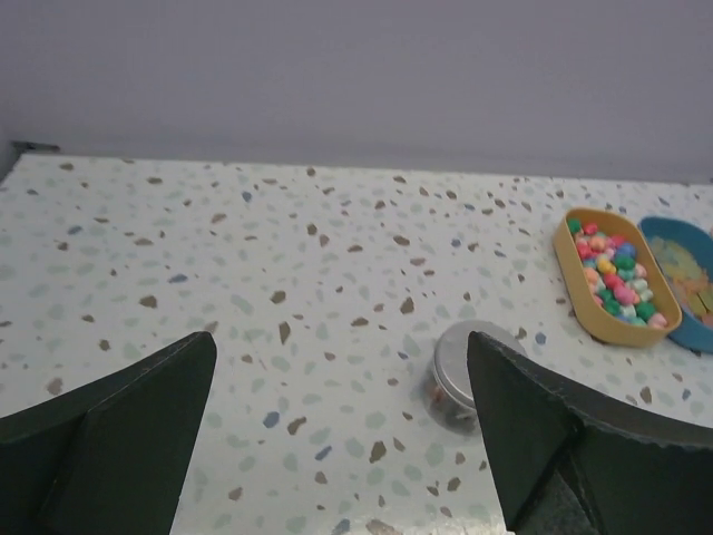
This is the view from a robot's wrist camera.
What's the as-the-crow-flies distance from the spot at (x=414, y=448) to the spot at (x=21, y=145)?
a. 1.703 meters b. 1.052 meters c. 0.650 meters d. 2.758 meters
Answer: c
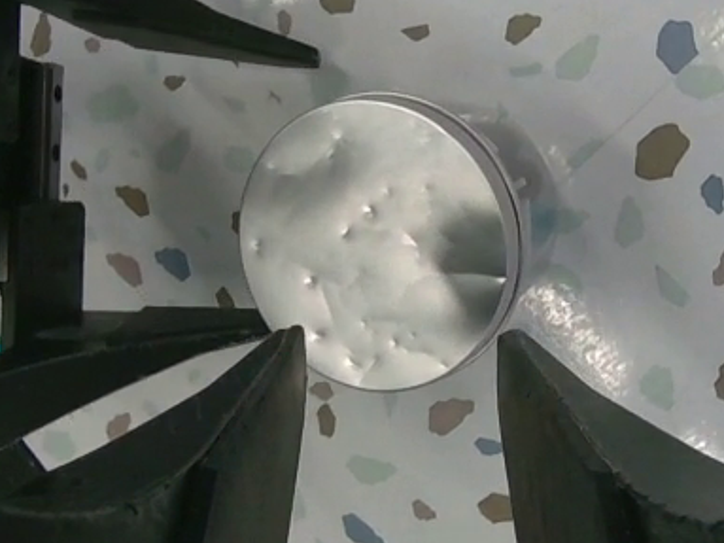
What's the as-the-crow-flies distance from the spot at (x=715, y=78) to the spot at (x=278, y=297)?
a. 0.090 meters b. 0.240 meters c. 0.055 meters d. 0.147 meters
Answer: d
